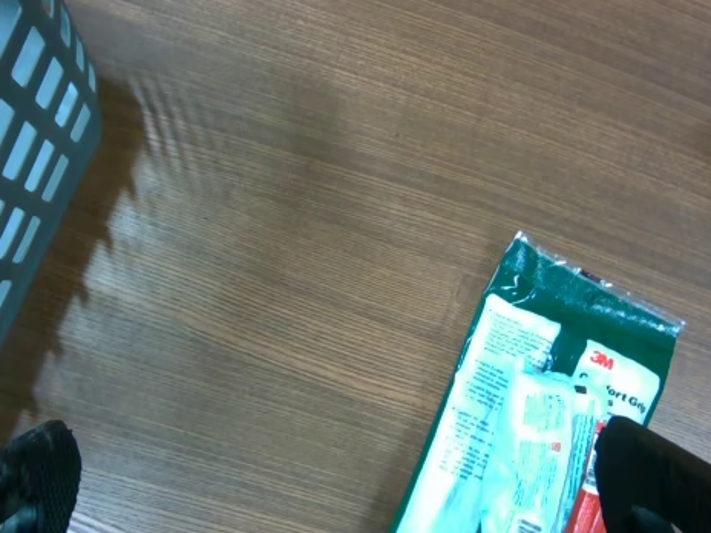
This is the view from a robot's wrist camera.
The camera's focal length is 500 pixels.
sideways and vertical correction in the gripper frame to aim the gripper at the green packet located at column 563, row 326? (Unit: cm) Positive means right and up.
(+14.7, -10.2)
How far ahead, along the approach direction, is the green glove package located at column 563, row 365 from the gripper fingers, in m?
0.188
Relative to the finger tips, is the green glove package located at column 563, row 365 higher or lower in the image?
higher
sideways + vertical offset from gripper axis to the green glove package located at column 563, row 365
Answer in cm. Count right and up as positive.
(+14.4, -12.1)
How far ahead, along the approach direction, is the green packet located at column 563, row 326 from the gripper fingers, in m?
0.203
